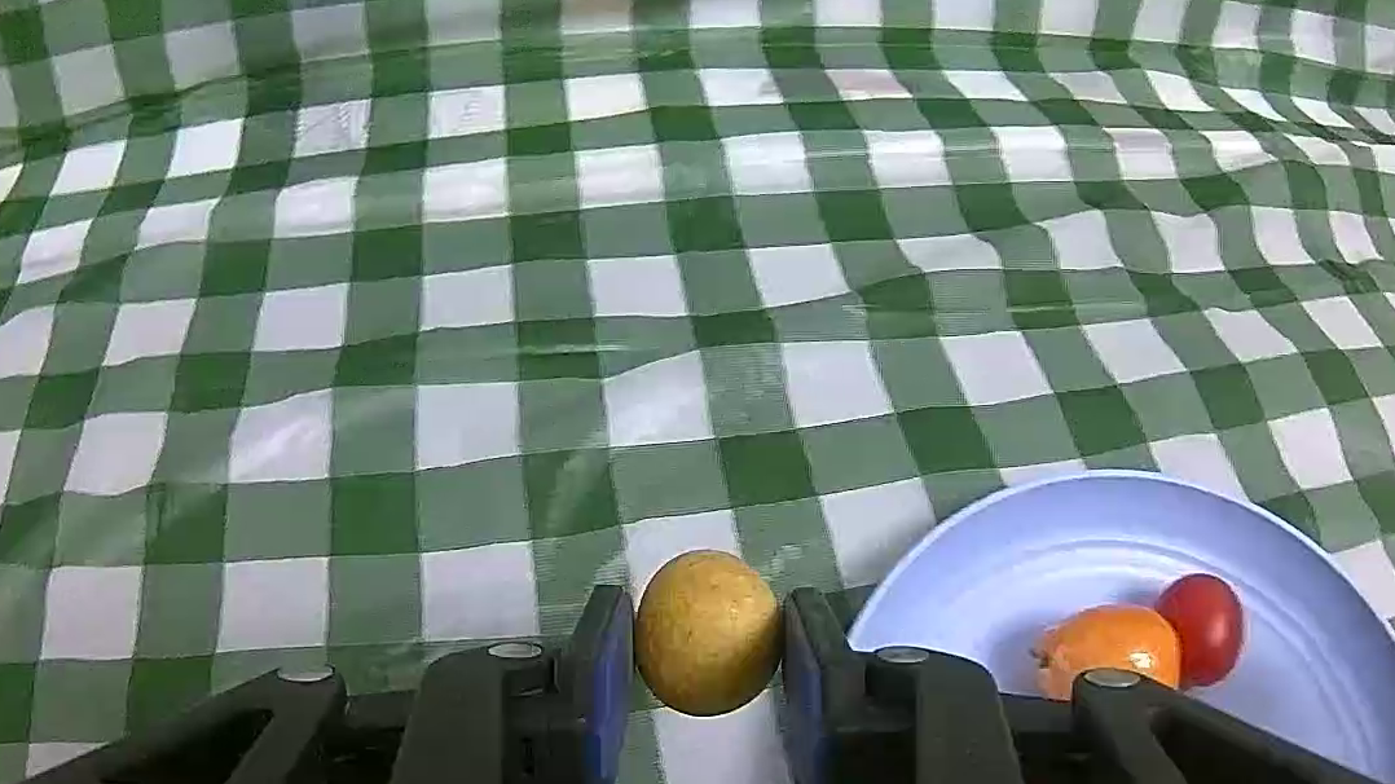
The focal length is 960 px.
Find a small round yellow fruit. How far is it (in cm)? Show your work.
Location: (707, 643)
Opposite edges: (707, 550), (707, 714)
Span in the image = 714 − 550 = 164 px
Actual span ≈ 2.5 cm
Distance from the camera = focal length × actual span ÷ span in the image = 960 × 2.5 ÷ 164 = 14.6 cm
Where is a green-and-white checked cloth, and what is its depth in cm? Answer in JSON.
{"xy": [527, 60], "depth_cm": 42.3}
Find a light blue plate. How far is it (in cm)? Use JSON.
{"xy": [1030, 555], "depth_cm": 27.4}
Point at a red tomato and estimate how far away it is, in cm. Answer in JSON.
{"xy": [1202, 608], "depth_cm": 24.5}
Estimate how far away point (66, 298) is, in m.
0.313
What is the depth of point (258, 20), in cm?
37.6
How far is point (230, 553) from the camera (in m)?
0.261
